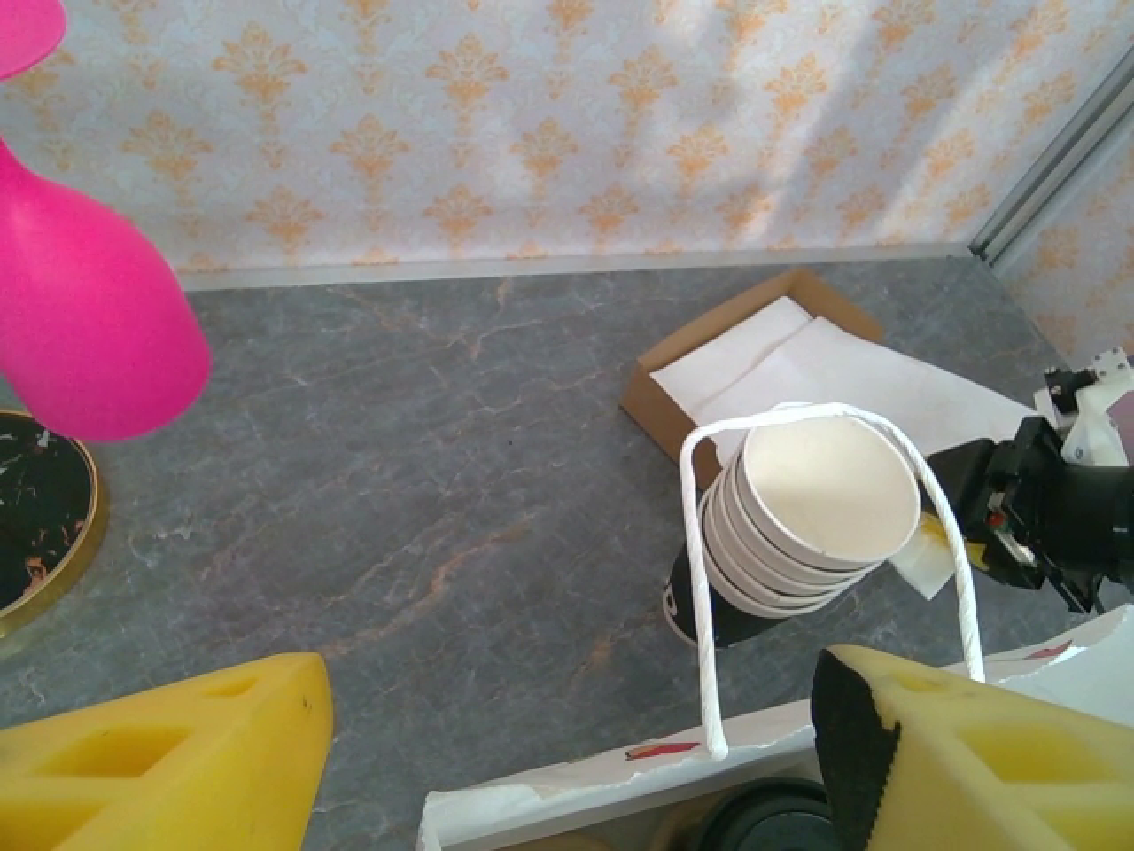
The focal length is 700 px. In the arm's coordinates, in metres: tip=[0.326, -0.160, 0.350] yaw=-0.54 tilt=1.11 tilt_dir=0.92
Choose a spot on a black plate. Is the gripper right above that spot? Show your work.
Black plate: pixel (27, 515)
Going straight down, the gripper lands at: (497, 784)
Error right in the image ~ -0.258 m
Error up in the image ~ 0.174 m
Image right, in the arm's axes = (cos(yaw), sin(yaw)) = (cos(-0.54), sin(-0.54)) = (0.858, -0.514)
Image up, in the arm's axes = (-sin(yaw), cos(yaw)) = (0.514, 0.858)
Move = error right * image right + error up * image up = -0.258 * (0.858, -0.514) + 0.174 * (0.514, 0.858) = (-0.132, 0.282) m
Goal = tip + move = (0.326, -0.160) + (-0.132, 0.282) = (0.194, 0.122) m
Distance to move = sqrt((-0.132)**2 + 0.282**2) = 0.311 m
Lined up (within 0.02 m)? 0.311 >= 0.02, so no
